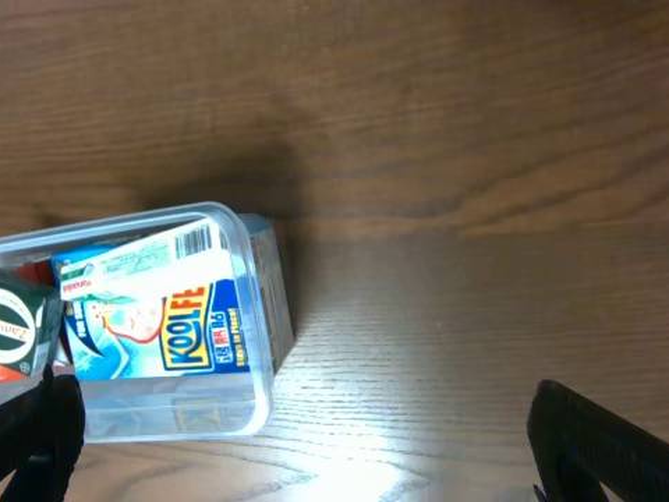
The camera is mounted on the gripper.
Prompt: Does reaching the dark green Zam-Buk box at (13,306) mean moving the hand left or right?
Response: I'd say left.

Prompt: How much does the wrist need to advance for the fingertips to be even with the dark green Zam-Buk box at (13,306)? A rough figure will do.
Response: 20 cm ahead.

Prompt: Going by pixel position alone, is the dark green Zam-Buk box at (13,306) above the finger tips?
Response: Yes.

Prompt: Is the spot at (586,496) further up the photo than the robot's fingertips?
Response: No.

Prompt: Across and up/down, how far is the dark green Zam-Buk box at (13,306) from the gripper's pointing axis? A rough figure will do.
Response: It's 21 cm left and 10 cm down in the gripper's frame.

